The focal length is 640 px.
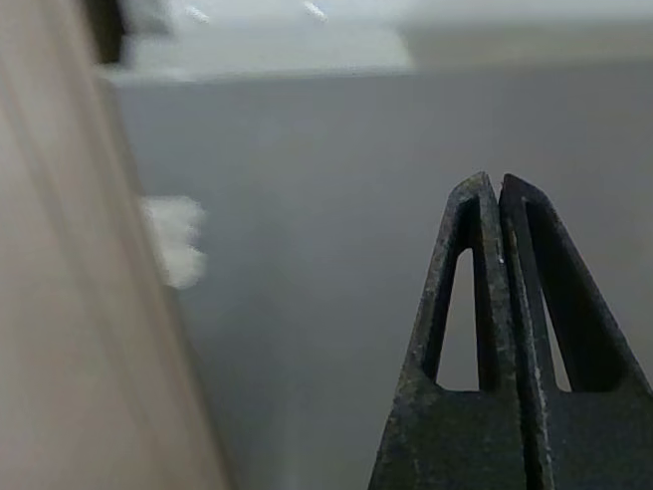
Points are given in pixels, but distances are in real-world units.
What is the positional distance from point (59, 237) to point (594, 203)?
0.461 metres

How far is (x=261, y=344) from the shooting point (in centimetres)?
59.7

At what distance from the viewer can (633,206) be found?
517 millimetres

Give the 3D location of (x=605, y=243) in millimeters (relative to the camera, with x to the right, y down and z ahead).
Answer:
(250, -1, 545)

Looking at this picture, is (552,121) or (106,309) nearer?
(552,121)

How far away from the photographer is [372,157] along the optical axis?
0.465 m

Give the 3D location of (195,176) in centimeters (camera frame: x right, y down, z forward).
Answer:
(-8.9, -4.8, 46.8)

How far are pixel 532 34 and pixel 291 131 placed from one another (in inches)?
7.43

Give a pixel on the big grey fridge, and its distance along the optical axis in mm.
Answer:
(420, 183), 484 mm

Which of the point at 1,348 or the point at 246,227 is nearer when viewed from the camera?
the point at 246,227

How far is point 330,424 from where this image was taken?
0.698 meters

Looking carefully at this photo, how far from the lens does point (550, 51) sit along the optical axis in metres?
0.420

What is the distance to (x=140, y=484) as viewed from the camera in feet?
2.901

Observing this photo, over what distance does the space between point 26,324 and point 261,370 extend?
230mm

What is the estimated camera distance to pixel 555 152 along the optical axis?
18.61 inches

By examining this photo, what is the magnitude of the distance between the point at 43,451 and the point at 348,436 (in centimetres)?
35.9

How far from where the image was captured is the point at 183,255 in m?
0.519
